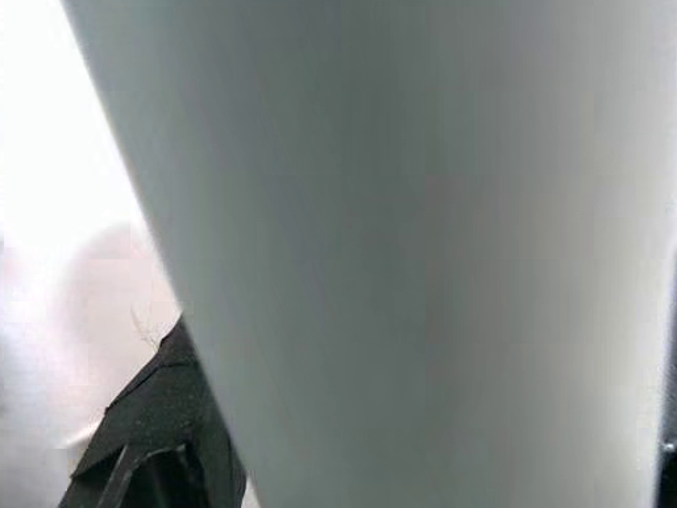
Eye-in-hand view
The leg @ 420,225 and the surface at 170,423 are 38 millimeters apart.
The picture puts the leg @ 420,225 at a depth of 46 millimeters.
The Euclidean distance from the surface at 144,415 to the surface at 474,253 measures 44 millimeters.
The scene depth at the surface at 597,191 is 48 millimeters.
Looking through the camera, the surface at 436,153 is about 44 millimeters away.
